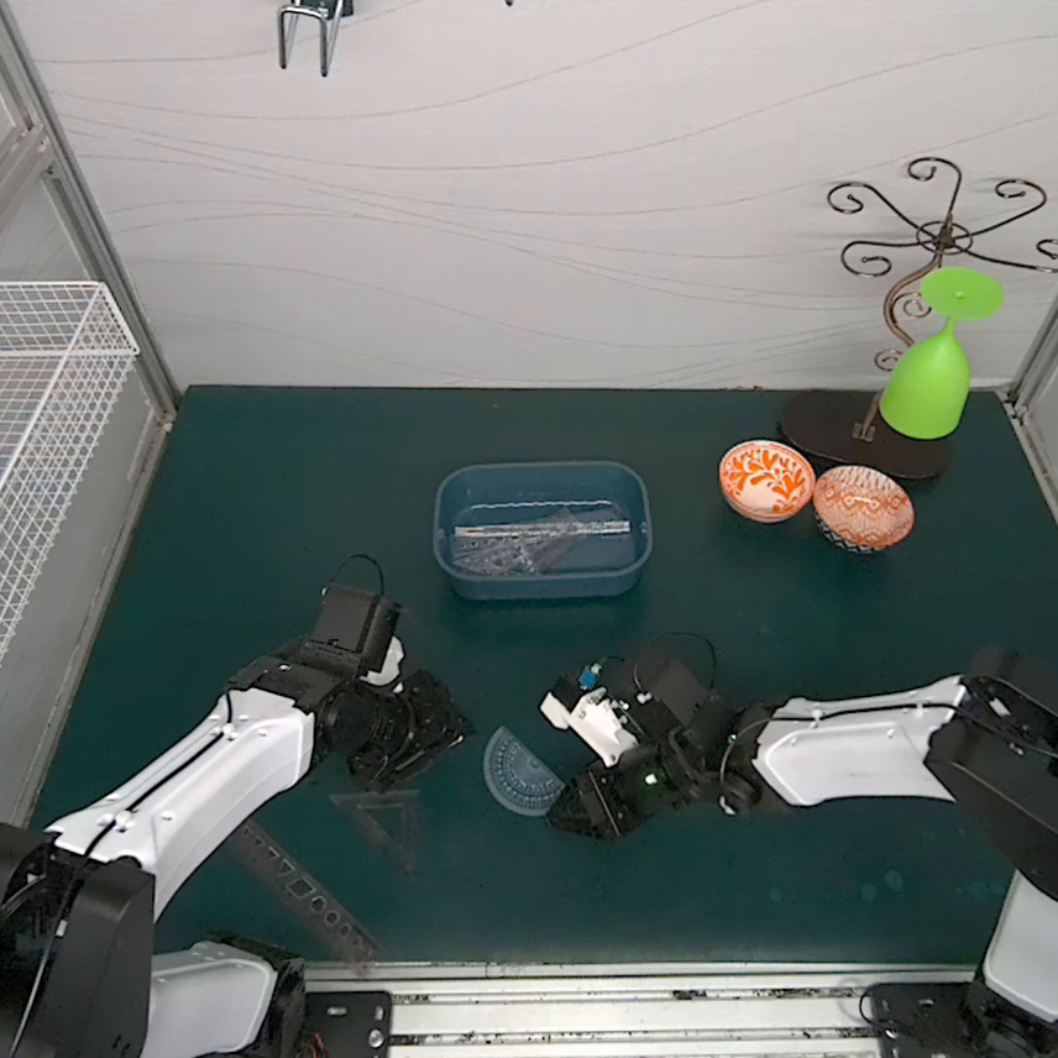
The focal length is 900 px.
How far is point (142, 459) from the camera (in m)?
1.22
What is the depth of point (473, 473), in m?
1.06
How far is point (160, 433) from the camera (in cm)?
126.0
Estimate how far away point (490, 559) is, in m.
1.06
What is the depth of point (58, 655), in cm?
103.5
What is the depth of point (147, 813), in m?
0.48
